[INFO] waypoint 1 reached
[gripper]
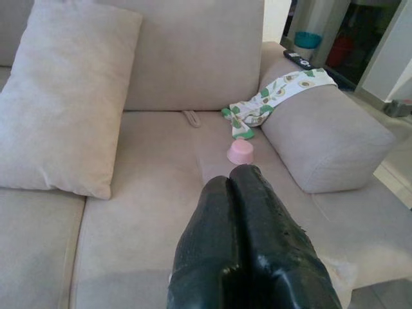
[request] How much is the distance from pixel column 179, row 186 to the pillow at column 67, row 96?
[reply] 13.3 inches
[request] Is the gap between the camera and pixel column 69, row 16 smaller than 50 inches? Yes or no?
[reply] yes
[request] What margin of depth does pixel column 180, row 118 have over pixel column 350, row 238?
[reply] 11.2 inches
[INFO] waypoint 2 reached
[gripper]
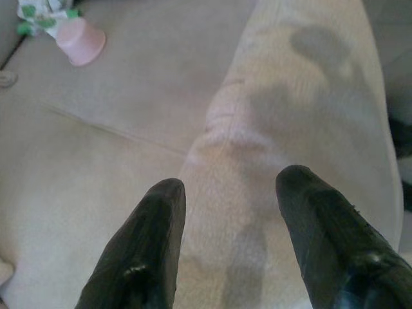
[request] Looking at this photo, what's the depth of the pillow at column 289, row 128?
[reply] 5.8 inches
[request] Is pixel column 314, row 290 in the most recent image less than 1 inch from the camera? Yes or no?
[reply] no
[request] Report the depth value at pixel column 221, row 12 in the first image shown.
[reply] 34.1 inches
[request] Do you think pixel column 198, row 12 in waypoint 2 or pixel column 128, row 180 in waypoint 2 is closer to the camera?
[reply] pixel column 128, row 180 in waypoint 2
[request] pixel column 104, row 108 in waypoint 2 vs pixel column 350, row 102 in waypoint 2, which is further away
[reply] pixel column 104, row 108 in waypoint 2
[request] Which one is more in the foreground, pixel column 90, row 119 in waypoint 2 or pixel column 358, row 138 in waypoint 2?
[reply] pixel column 358, row 138 in waypoint 2
